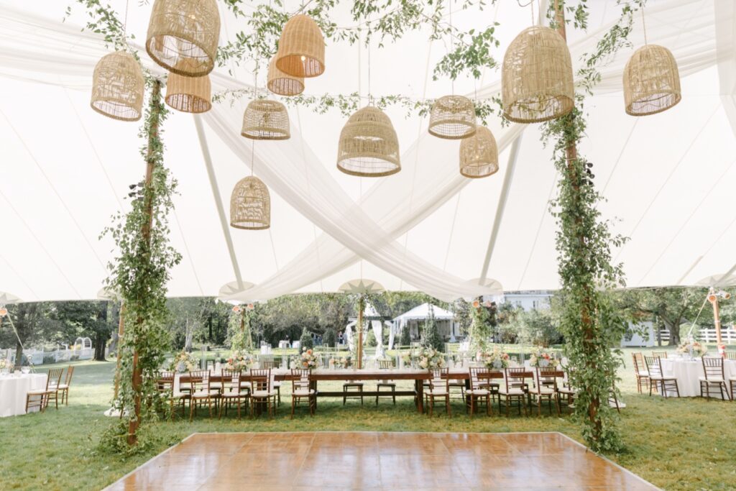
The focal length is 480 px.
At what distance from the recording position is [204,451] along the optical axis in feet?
17.2

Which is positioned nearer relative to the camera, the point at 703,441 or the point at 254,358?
the point at 703,441

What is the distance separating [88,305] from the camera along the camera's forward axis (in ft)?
72.9

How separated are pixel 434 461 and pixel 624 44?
4.55 m

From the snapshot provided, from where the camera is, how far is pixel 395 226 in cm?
600

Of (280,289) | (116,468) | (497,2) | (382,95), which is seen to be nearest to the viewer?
(116,468)

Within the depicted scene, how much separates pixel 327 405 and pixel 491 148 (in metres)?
5.75

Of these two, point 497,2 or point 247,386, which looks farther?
point 247,386

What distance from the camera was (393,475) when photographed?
430 centimetres

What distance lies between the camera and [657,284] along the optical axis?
9.34 meters

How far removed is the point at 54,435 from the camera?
6.23m

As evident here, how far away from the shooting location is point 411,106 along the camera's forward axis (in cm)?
633

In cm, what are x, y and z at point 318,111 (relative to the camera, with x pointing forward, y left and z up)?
(643, 66, 179)

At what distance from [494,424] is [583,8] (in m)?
5.34

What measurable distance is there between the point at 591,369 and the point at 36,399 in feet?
29.5

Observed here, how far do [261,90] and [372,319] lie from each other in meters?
14.3

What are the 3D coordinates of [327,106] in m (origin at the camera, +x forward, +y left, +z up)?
(6.13, 0.52, 1.78)

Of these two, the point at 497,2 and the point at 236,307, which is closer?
the point at 497,2

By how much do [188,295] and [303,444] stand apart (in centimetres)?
520

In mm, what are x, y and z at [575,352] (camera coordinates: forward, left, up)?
(4898, -2117, -1093)

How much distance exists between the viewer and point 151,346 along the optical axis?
4.99 m

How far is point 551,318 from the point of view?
70.7ft

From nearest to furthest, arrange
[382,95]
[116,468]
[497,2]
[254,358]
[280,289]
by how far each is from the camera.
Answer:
[116,468], [497,2], [382,95], [280,289], [254,358]
